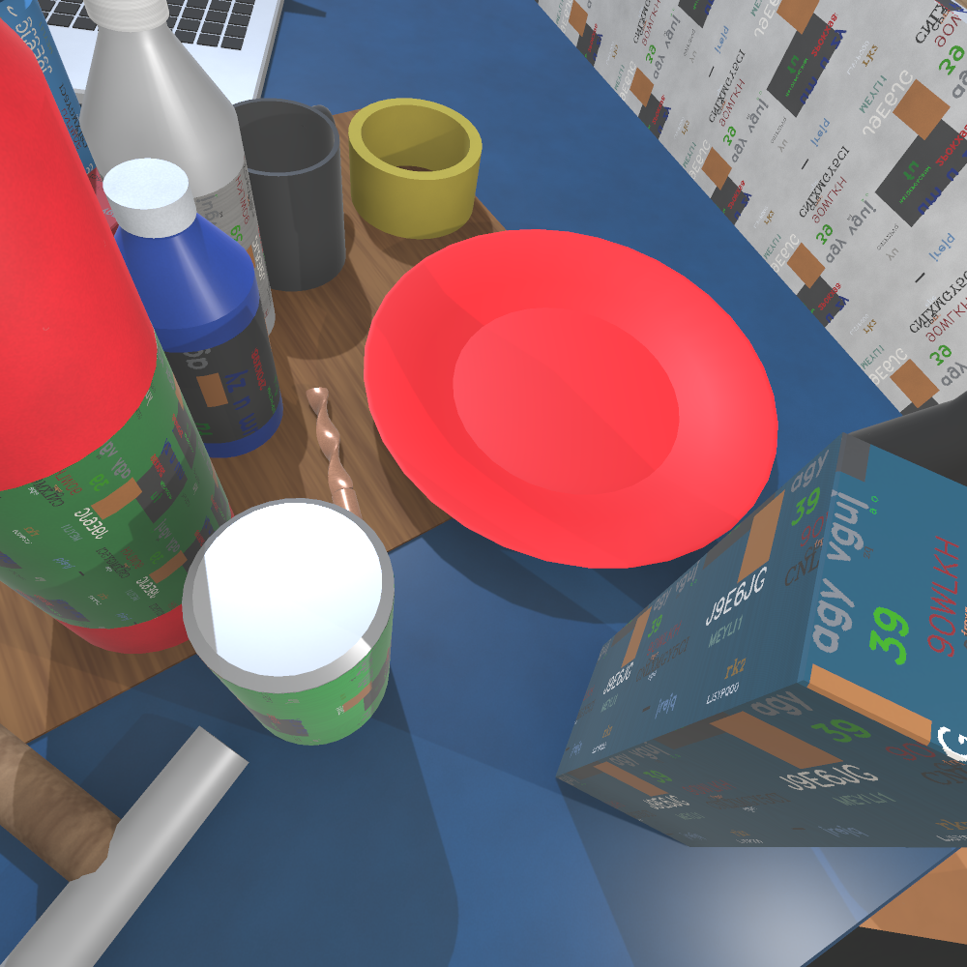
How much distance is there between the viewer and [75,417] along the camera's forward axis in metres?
0.165

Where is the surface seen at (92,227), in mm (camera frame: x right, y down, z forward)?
(-92, -60, 150)

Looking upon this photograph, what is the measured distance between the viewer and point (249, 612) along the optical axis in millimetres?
196

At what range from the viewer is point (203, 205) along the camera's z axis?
30.1 cm

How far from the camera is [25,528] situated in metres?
0.185

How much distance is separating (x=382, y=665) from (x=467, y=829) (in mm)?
99

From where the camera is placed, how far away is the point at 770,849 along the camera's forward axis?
0.297 metres

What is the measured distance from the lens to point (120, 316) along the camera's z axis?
0.550ft

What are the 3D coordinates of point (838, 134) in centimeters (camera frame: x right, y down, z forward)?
(32.4, -31.8, 58.0)

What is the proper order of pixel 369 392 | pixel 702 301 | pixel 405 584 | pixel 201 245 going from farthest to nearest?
pixel 702 301
pixel 369 392
pixel 405 584
pixel 201 245

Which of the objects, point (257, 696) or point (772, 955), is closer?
point (257, 696)

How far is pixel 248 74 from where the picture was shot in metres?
0.516

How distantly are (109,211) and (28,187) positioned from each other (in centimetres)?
29.0

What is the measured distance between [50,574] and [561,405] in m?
0.282

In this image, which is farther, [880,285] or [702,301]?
[880,285]

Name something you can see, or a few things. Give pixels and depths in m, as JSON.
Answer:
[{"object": "box", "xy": [798, 672], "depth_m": 0.128}, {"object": "bottle", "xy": [198, 305], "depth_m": 0.266}]

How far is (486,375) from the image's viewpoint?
405 mm

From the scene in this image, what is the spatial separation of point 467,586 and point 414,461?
0.073m
